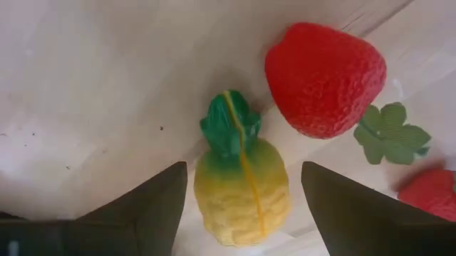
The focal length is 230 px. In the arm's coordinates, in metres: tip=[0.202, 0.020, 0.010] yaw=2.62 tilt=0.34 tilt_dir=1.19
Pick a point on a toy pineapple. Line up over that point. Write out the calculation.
Toy pineapple: pixel (241, 178)
Spot straight below the gripper: (248, 168)
Offset right in the image ≈ -0.005 m
Offset up in the image ≈ 0.002 m
Image right, in the arm's axes = (cos(yaw), sin(yaw)) = (cos(2.62), sin(2.62)) = (-0.867, 0.498)
Image up, in the arm's axes = (-sin(yaw), cos(yaw)) = (-0.498, -0.867)
Move = offset right × image right + offset up × image up = -0.005 × (-0.867, 0.498) + 0.002 × (-0.498, -0.867) = (0.003, -0.004) m
Target = tip + move = (0.202, 0.020) + (0.003, -0.004) = (0.205, 0.016) m
Length of the move = √(0.003² + (-0.004)²) = 0.005 m
Lined up already (within 0.02 m)? 0.005 < 0.02, so yes
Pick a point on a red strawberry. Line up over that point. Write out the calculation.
Red strawberry: pixel (325, 68)
Spot straight below the gripper: (248, 168)
Offset right in the image ≈ 0.023 m
Offset up in the image ≈ 0.051 m
Image right, in the arm's axes = (cos(yaw), sin(yaw)) = (cos(2.62), sin(2.62)) = (-0.867, 0.498)
Image up, in the arm's axes = (-sin(yaw), cos(yaw)) = (-0.498, -0.867)
Move = offset right × image right + offset up × image up = 0.023 × (-0.867, 0.498) + 0.051 × (-0.498, -0.867) = (-0.045, -0.033) m
Target = tip + move = (0.202, 0.020) + (-0.045, -0.033) = (0.157, -0.013) m
Length of the move = √((-0.045)² + (-0.033)²) = 0.056 m
Lined up already (within 0.02 m)? 0.056 ≥ 0.02, so no
